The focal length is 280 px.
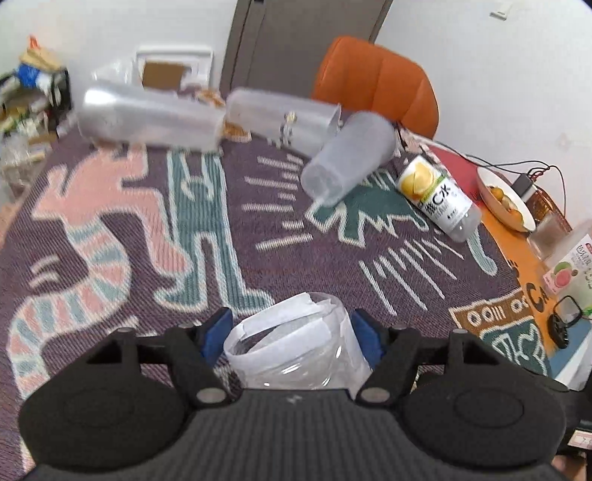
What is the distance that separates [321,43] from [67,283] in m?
1.704

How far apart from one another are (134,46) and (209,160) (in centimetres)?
146.2

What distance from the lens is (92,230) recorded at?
0.203 meters

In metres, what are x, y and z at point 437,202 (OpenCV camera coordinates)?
(0.183, -0.050, 0.328)

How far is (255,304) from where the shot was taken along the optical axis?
0.697ft

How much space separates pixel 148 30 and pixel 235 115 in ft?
4.517

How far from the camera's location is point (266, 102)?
12.84 inches

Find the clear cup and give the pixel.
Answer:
(296, 345)

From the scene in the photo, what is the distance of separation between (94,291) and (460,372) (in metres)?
0.231

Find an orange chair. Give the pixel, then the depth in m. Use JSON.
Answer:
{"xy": [375, 83], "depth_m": 0.743}

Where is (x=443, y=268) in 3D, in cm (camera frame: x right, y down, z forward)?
(17.9, 3.3, 30.4)

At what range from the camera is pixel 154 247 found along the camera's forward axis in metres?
0.215

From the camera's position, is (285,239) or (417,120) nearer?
(285,239)

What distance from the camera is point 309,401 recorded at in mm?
58

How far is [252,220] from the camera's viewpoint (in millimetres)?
266

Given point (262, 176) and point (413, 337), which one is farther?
point (262, 176)

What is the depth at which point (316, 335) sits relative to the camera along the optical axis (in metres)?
0.126

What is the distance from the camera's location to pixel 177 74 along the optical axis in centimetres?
123.5

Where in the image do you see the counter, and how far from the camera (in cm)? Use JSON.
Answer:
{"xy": [120, 221], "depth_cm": 21.9}
